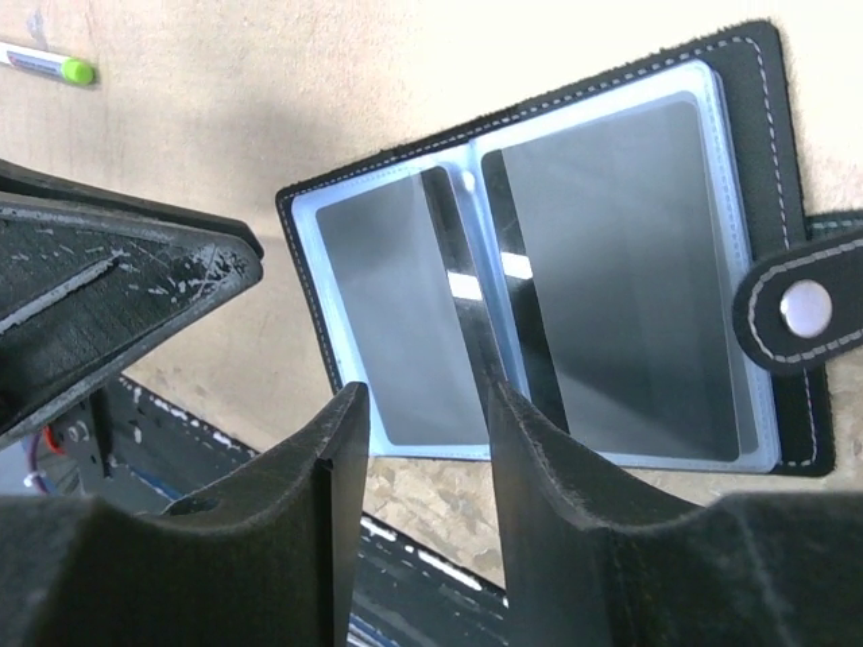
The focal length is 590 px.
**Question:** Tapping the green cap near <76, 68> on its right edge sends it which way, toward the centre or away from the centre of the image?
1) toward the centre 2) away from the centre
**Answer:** 2

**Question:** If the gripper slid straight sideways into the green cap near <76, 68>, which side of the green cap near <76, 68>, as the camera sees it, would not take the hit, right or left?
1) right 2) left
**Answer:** 2

